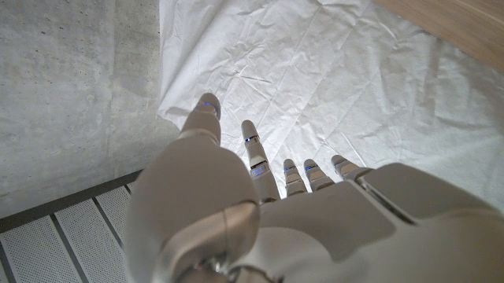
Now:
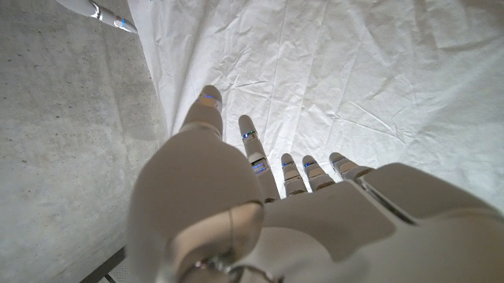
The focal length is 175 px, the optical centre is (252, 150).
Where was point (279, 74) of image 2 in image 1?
[285, 80]
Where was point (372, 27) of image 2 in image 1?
[385, 72]
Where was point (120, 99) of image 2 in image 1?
[119, 41]
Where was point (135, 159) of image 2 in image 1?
[117, 109]
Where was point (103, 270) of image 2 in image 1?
[50, 208]
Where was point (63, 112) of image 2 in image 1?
[51, 30]
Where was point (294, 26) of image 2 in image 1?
[314, 40]
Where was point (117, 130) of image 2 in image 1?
[107, 73]
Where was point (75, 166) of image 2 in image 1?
[49, 91]
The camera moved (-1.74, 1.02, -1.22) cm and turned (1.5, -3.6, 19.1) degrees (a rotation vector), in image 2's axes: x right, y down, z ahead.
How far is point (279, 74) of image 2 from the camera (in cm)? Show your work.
Same point in image 1: (285, 80)
Lens distortion: small, but non-square pixels can throw off triangulation
Depth by eye ≈ 61.6 cm
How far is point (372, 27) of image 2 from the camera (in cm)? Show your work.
Same point in image 1: (385, 72)
Lens distortion: small, but non-square pixels can throw off triangulation
Depth by eye ≈ 45.5 cm
